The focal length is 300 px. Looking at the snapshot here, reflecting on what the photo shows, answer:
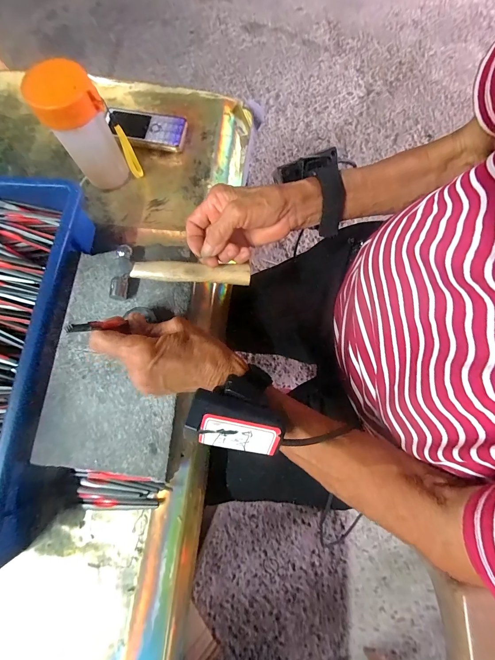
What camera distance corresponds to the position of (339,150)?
1.109 m

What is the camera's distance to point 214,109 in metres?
0.474

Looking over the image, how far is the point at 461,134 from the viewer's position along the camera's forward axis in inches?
10.86

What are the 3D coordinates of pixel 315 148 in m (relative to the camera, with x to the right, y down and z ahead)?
(0.253, -0.677, 1.106)

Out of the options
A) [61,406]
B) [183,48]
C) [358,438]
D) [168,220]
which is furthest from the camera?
[183,48]

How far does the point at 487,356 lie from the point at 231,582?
85.5cm

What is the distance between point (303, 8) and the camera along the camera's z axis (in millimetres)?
1319

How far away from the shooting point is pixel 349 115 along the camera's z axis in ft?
3.771

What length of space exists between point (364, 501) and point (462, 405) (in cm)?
10.2

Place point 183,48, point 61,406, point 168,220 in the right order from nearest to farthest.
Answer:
point 61,406, point 168,220, point 183,48

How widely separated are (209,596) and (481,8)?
2.388 metres

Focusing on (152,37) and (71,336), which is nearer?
(71,336)

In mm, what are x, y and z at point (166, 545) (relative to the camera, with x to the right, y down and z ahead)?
(-87, 231, 319)

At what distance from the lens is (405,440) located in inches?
9.39

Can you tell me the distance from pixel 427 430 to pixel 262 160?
1.135m

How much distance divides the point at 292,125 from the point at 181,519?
4.328 ft

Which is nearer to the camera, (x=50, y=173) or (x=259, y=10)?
(x=50, y=173)

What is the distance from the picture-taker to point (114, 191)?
0.432 metres

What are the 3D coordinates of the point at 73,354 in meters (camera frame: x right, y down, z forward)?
(-0.183, 0.025, 0.312)

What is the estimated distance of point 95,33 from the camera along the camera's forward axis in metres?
1.211

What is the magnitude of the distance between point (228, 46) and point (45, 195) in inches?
54.61

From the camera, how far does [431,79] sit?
1188 mm

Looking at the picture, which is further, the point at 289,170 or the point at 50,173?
the point at 50,173
